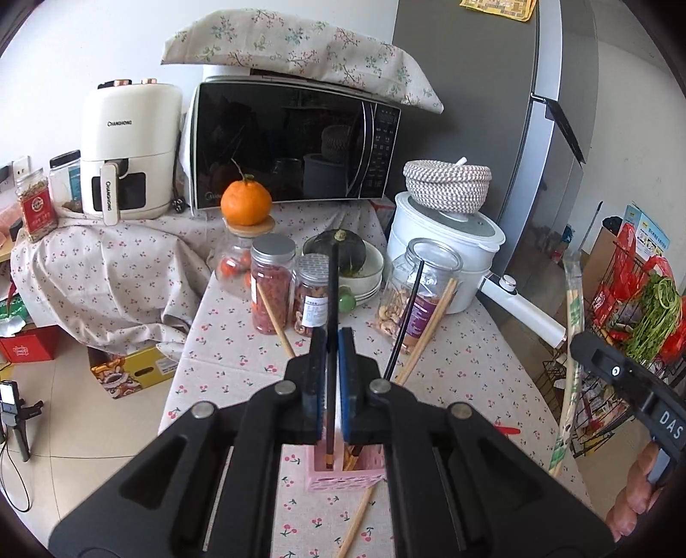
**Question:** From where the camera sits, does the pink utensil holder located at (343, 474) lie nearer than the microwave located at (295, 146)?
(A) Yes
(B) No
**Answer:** A

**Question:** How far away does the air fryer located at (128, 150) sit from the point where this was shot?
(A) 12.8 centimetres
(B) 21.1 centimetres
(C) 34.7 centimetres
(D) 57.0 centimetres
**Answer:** C

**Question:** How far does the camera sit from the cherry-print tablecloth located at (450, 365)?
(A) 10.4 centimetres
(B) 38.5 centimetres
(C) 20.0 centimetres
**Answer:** B

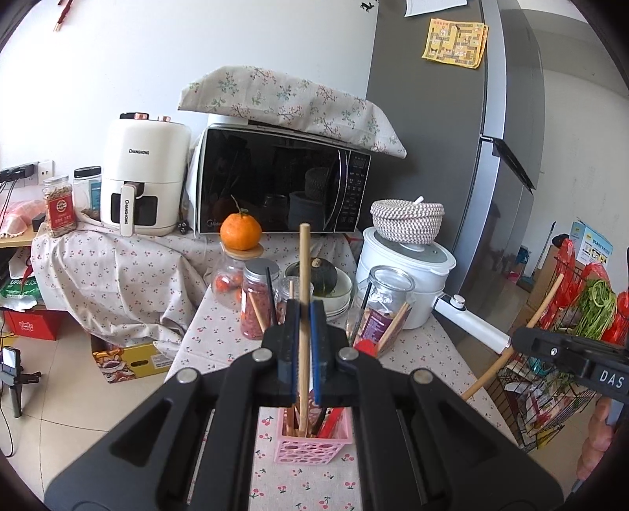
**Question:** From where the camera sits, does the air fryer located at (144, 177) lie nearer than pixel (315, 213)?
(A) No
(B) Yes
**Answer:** B

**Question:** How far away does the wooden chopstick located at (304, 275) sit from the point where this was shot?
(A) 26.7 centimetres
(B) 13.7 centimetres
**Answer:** B

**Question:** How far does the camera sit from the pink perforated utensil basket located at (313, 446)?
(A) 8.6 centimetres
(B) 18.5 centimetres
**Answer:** B

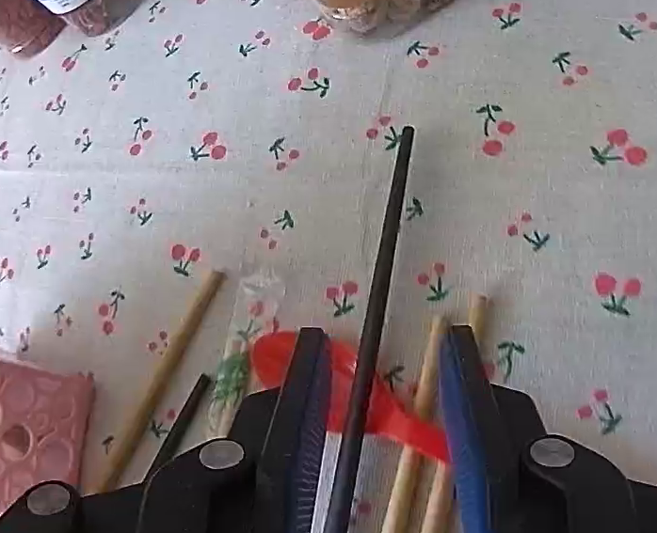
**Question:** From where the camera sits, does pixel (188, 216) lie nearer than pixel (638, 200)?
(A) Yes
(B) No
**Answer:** B

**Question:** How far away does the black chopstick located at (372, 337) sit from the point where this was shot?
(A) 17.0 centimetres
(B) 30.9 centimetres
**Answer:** A

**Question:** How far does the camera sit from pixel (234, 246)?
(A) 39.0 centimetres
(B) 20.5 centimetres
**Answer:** B

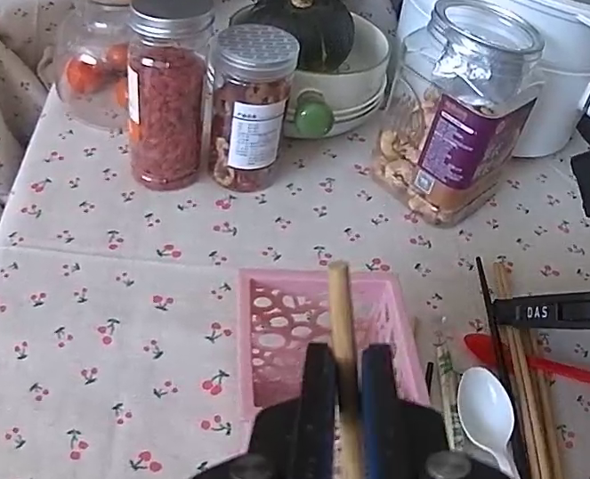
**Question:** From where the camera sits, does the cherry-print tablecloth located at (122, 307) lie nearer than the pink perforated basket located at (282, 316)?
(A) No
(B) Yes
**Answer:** A

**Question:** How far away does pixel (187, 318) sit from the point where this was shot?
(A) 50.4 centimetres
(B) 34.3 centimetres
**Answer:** B

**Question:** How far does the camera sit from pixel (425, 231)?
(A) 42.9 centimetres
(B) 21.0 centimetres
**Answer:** A

